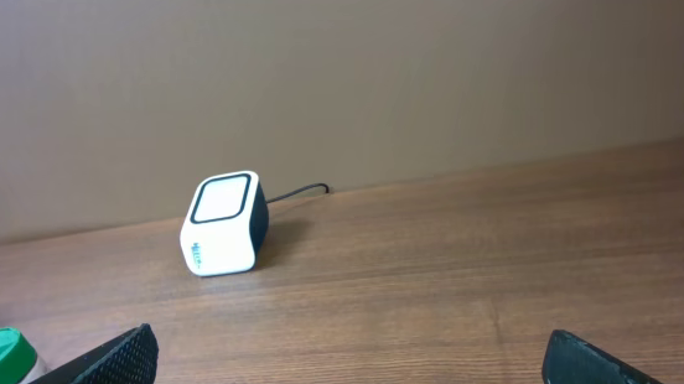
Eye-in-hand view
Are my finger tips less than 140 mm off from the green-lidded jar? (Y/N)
N.
